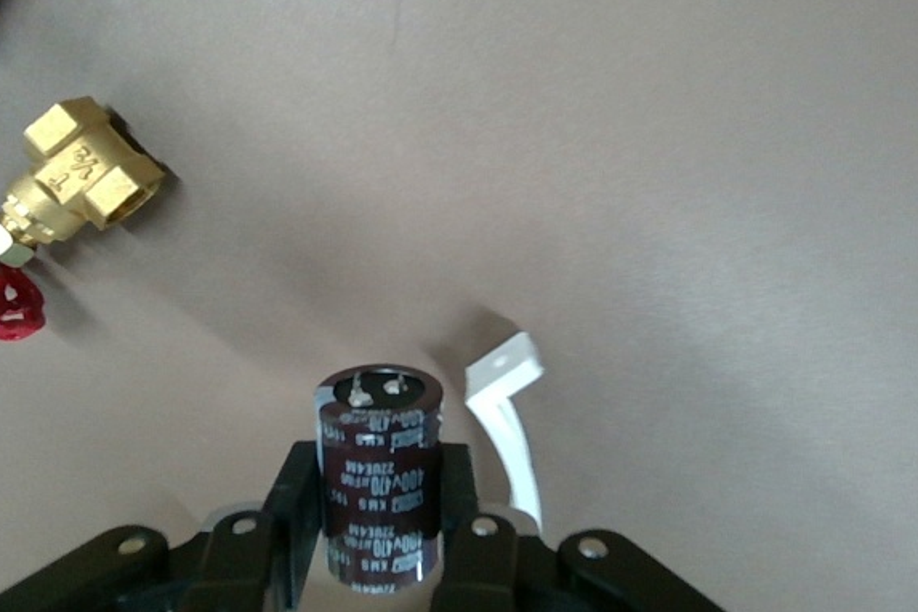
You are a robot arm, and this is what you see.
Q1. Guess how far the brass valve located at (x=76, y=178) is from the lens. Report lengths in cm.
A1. Roughly 18.4 centimetres from the viewpoint.

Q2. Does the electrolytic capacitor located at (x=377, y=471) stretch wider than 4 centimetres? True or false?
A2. False

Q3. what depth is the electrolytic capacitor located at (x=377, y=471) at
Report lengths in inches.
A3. Looks like 5.4 inches.

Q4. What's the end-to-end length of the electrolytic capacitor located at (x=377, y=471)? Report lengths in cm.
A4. Around 5.4 centimetres long.

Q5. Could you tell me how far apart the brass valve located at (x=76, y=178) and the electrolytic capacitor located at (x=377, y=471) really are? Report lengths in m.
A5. Roughly 0.126 metres.

